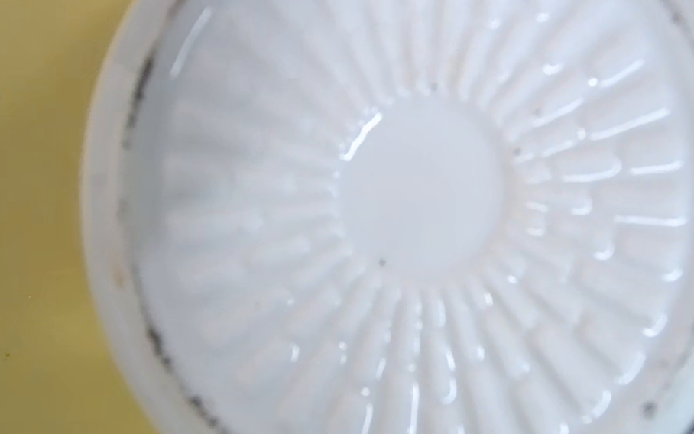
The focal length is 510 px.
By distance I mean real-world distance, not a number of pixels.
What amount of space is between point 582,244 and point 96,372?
0.461 ft

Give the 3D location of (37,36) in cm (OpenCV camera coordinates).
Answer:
(-8.8, -4.9, 15.7)

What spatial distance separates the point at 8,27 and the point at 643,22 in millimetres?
166

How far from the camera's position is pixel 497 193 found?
0.07m

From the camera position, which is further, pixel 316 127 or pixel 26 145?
pixel 26 145

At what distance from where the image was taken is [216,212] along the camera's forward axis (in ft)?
0.22

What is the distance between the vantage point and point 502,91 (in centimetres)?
6.6

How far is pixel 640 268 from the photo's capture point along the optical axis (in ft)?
0.20

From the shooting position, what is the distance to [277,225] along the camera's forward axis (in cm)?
6.7

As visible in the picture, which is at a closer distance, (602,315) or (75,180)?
(602,315)

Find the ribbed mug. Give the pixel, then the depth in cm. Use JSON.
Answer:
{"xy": [419, 189], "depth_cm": 6.7}

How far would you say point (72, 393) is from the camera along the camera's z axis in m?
0.15

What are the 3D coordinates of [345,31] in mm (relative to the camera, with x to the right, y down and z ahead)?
(0, -23, 68)

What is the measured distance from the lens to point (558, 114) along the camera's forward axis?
0.07 meters

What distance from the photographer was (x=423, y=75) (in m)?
0.07
